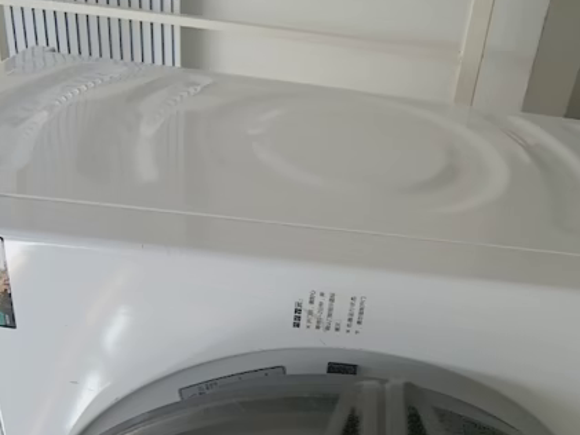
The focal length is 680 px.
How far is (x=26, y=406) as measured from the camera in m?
0.491

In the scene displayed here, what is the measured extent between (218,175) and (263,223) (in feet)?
0.308

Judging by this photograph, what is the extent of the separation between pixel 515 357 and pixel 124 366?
0.895 feet

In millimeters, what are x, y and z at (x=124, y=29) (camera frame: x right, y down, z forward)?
(-320, -356, 1448)

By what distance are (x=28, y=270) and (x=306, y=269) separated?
0.575ft

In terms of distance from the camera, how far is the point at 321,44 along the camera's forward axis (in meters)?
1.433

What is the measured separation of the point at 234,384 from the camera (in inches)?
17.59

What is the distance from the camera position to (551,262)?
46.0 cm

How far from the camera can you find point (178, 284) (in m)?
0.446

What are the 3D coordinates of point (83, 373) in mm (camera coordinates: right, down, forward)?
(-145, 110, 476)

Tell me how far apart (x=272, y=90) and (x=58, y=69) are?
0.762 ft

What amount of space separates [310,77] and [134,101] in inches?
30.34

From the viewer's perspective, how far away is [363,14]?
140.7cm

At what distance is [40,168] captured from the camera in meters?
0.532

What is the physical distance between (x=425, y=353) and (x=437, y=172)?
8.11 inches

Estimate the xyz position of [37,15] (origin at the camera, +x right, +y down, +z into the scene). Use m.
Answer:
(-0.480, -0.376, 1.440)

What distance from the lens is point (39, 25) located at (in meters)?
1.447

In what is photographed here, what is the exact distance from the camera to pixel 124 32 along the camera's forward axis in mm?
1450
